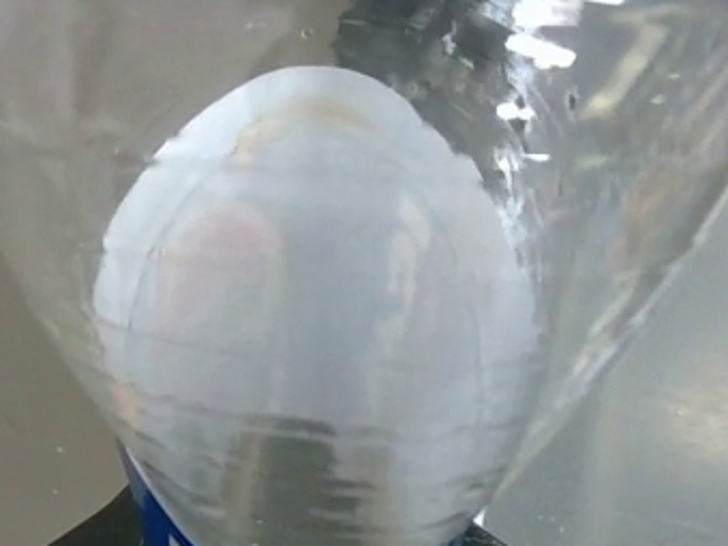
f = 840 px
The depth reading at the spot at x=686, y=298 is 55.1 cm.
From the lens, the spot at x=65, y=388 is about 42.8 cm away.
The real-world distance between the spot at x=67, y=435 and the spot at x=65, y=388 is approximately 2.5 cm.
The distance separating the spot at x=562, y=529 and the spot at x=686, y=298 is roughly 17.5 cm.
